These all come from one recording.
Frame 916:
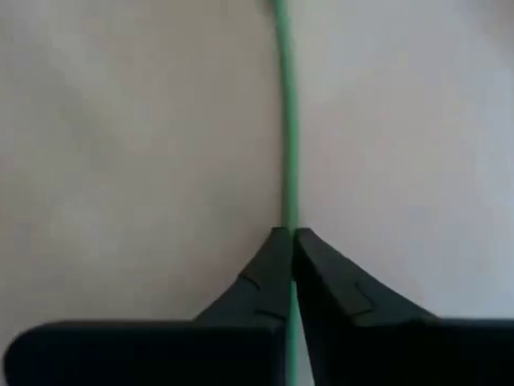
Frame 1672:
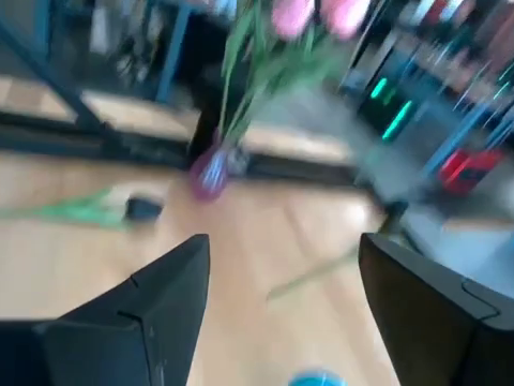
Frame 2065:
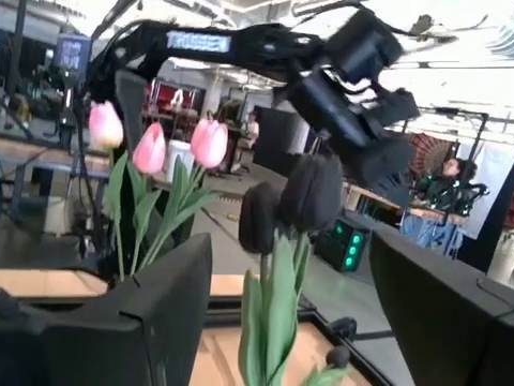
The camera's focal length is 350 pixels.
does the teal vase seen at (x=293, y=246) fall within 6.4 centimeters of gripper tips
Nope.
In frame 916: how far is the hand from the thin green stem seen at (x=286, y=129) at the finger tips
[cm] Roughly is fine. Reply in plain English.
Estimated at 4 centimeters.
